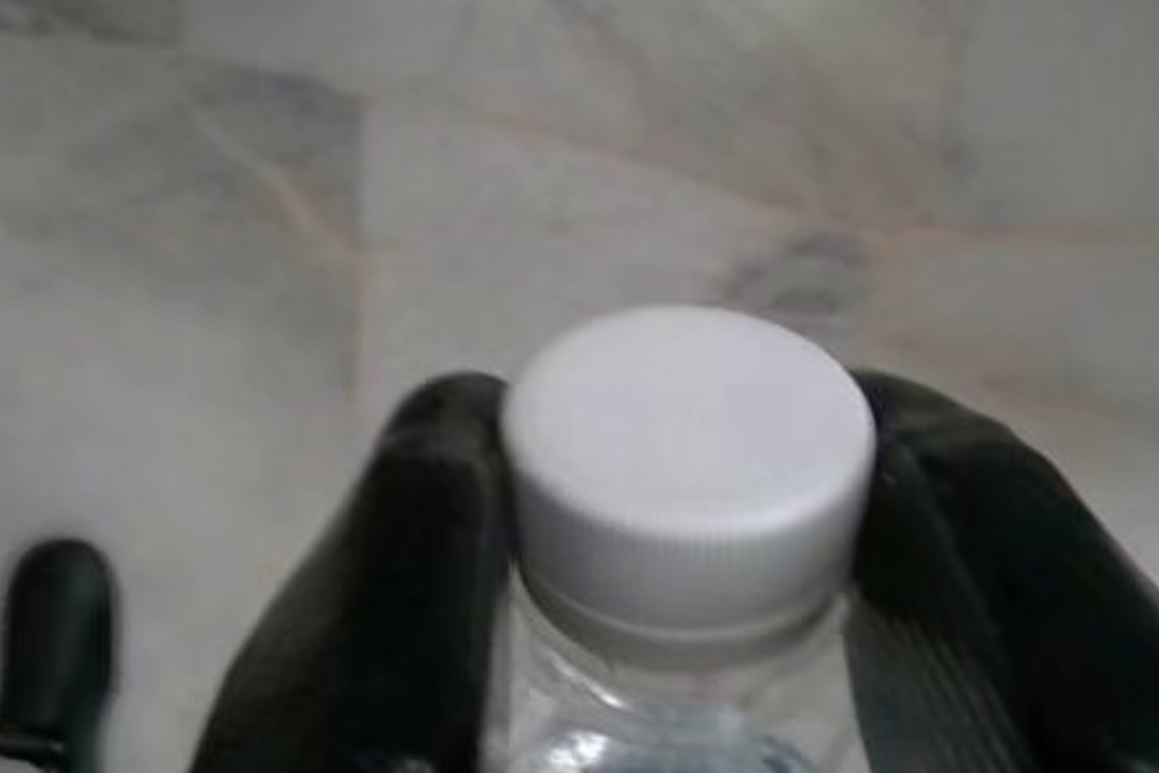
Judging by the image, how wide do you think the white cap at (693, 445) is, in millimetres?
25 millimetres
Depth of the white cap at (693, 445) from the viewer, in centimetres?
8 centimetres
